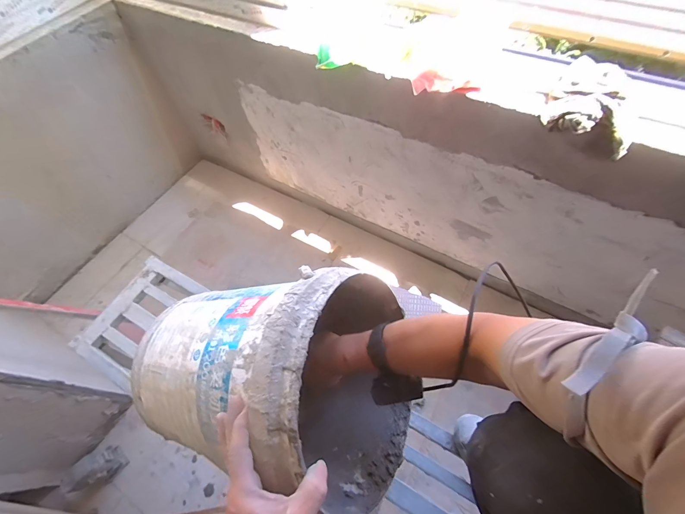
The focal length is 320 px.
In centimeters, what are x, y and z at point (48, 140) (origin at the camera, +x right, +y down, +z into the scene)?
(-120.2, -47.5, 129.1)

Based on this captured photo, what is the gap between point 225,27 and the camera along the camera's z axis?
3.403ft

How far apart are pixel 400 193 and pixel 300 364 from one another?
1050mm

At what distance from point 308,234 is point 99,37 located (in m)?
1.128

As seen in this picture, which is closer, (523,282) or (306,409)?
(306,409)

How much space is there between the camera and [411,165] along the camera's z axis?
1.119 m

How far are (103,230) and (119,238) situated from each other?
0.260 ft

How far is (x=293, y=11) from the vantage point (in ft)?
3.082

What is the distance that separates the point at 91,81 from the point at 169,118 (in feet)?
1.124

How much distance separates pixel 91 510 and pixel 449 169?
5.467ft

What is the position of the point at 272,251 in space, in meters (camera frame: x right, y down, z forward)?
(-0.349, -0.027, 1.584)

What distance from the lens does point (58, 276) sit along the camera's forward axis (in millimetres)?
1514

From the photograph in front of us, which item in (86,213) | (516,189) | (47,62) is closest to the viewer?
(516,189)

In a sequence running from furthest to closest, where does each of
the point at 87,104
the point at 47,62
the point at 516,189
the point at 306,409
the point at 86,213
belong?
the point at 86,213
the point at 87,104
the point at 47,62
the point at 516,189
the point at 306,409

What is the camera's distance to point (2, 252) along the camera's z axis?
129.3 cm

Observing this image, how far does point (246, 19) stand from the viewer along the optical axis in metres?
1.054

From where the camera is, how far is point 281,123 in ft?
4.174

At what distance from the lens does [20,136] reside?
3.985 ft

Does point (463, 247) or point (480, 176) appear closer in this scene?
point (480, 176)

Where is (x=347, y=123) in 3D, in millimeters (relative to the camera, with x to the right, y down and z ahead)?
(19, -466, 1104)

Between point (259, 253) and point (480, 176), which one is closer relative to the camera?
point (480, 176)

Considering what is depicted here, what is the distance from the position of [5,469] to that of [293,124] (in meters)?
1.432

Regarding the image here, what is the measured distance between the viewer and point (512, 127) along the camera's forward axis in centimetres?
83.7
